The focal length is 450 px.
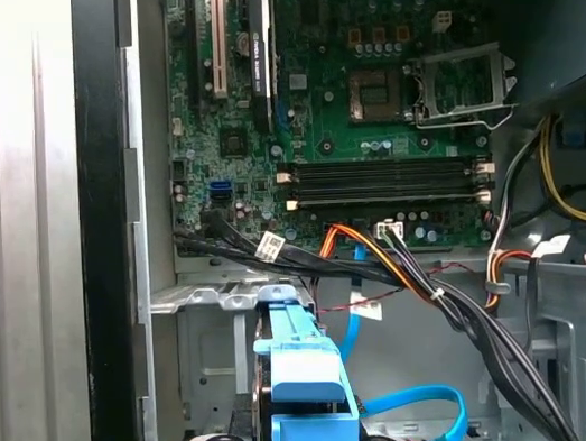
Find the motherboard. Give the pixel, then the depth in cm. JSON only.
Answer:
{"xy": [357, 115], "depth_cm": 34.8}

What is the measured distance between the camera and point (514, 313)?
304 millimetres

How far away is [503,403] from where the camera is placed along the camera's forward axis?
0.979ft

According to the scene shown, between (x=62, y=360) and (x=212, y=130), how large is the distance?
225 millimetres

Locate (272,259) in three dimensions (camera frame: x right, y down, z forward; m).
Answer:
(-0.013, 0.024, 0.275)

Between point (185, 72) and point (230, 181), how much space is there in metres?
0.093

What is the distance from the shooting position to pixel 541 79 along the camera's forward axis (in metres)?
0.298

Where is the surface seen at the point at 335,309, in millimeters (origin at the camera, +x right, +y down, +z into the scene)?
(27, 56, 280)

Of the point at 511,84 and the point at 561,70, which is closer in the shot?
the point at 561,70

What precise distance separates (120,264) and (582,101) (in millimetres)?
308

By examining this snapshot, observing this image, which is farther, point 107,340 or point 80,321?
point 80,321

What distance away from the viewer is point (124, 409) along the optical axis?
17.9 centimetres

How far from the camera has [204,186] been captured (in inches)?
13.37

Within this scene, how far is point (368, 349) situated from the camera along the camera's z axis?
36.0cm

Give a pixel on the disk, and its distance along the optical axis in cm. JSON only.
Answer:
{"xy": [305, 401], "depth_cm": 10.9}

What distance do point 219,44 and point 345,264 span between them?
0.189 m

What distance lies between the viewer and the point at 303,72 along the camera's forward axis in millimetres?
349

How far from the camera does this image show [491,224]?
1.133 feet

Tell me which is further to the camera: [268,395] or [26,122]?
[26,122]
